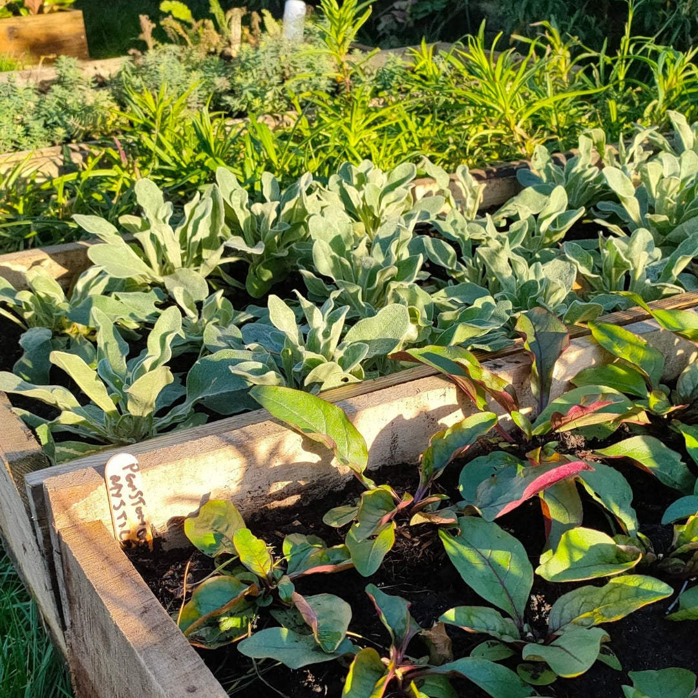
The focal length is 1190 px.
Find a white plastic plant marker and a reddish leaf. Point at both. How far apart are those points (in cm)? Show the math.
White plastic plant marker: pixel (128, 501), depth ≈ 113.1 cm
Reddish leaf: pixel (581, 416), depth ≈ 120.0 cm
Difference in the image plane ≈ 45.1 cm
Depth difference = 120.0 − 113.1 = 6.9 cm
Straight-line distance = √(difference in the image plane² + depth difference²) = √(45.1² + 6.9²) = 45.6 cm
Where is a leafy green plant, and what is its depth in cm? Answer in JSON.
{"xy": [355, 456], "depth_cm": 119.2}
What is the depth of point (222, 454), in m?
1.174
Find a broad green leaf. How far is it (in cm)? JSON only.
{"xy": [607, 601], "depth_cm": 104.5}
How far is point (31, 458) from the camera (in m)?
1.225
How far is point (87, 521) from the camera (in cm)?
112.9
